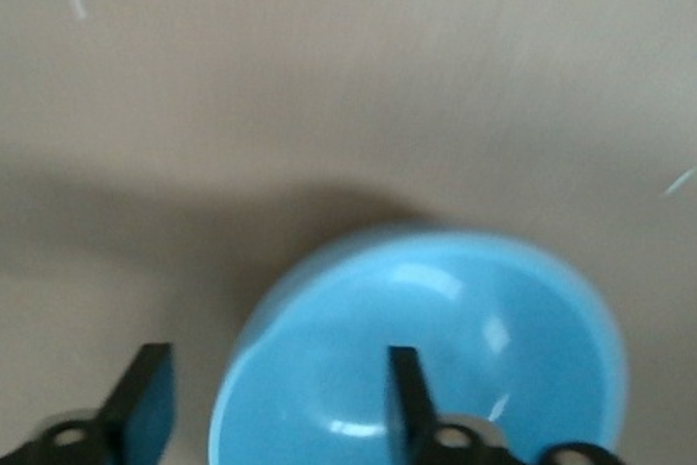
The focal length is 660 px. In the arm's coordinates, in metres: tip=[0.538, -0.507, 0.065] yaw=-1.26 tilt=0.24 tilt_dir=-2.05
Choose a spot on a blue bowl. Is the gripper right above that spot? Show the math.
Blue bowl: at (513, 335)
Where the gripper would land: (255, 287)
Gap right in the picture ≈ 0.085 m
Gap up in the picture ≈ -0.015 m
Picture right, in the arm's axes = (cos(yaw), sin(yaw)) = (cos(-1.26), sin(-1.26)) = (0.306, -0.952)
Picture up, in the arm's axes = (-sin(yaw), cos(yaw)) = (0.952, 0.306)
Move = gap right × picture right + gap up × picture up = 0.085 × (0.306, -0.952) + (-0.015) × (0.952, 0.306) = (0.012, -0.086) m
Goal = tip + move = (0.538, -0.507) + (0.012, -0.086) = (0.550, -0.593) m
Distance to move = √(0.012² + (-0.086)²) = 0.087 m
Lined up (within 0.02 m)? 0.087 ≥ 0.02, so no
